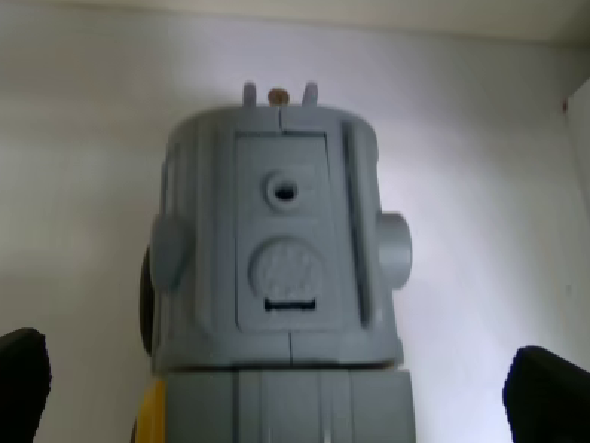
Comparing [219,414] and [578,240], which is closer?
[219,414]

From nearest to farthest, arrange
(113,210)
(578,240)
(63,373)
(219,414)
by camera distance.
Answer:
(219,414)
(63,373)
(113,210)
(578,240)

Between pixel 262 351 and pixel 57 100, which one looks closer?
pixel 262 351

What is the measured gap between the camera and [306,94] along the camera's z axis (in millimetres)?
165

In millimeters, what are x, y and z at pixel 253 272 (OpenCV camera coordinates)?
(-7, 9, 84)

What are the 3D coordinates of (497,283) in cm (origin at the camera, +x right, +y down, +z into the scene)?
(6.3, 1.9, 15.8)

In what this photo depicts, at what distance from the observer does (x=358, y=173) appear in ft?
0.294

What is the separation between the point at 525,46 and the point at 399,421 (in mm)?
169

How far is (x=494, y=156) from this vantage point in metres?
0.176

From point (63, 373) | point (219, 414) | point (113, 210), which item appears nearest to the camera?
point (219, 414)

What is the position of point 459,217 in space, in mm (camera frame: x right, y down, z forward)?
(54, -1, 165)

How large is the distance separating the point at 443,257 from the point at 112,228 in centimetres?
10.5

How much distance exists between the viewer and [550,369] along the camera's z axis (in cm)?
9.0

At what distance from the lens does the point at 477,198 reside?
169 mm

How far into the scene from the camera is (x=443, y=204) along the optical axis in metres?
0.166

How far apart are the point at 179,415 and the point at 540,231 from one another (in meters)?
0.137

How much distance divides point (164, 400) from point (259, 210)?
0.121 ft

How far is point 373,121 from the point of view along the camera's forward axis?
0.571 ft

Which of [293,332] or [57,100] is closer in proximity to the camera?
[293,332]

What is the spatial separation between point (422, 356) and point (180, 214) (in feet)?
0.300

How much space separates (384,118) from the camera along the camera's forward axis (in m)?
0.175

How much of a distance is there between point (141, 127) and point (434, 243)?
10.4 centimetres

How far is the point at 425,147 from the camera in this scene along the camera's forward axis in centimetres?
17.3
